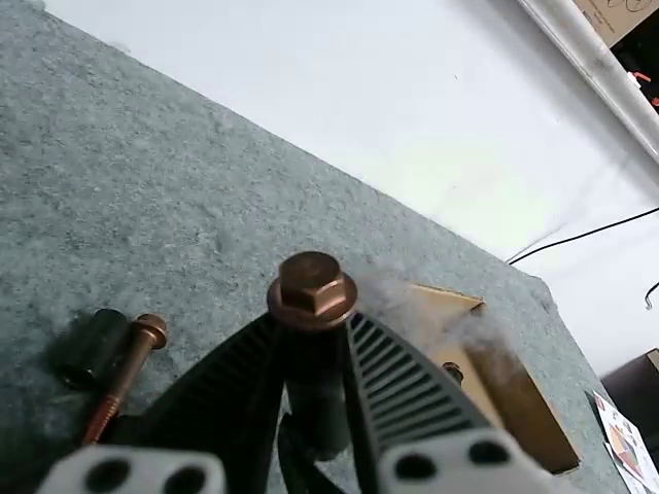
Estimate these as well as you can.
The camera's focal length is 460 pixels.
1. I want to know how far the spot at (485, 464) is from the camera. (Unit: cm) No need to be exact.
7 cm
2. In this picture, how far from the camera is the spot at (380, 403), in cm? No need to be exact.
9 cm
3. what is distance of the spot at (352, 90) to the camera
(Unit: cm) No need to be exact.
46 cm
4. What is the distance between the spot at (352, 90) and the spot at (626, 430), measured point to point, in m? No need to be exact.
0.50 m
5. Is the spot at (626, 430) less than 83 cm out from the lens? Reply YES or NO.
YES
